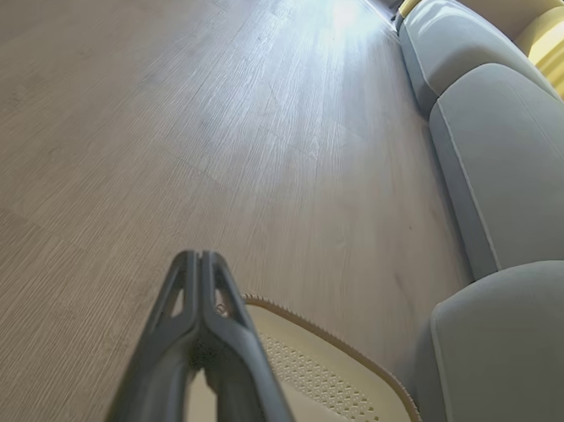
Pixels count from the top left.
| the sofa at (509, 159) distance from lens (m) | 1.25 |
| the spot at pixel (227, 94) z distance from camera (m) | 1.14 |
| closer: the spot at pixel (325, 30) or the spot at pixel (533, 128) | spot at pixel (533, 128) |
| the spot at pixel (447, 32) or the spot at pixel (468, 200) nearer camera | spot at pixel (468, 200) |
